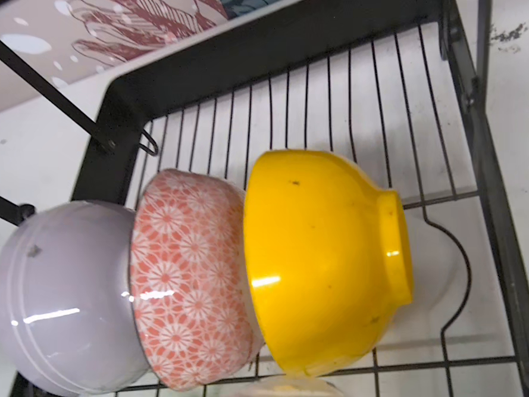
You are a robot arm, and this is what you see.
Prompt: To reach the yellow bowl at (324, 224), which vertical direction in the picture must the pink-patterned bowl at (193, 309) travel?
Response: up

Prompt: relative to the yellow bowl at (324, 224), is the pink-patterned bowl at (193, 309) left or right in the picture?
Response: left

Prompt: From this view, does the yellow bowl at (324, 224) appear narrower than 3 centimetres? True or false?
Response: false

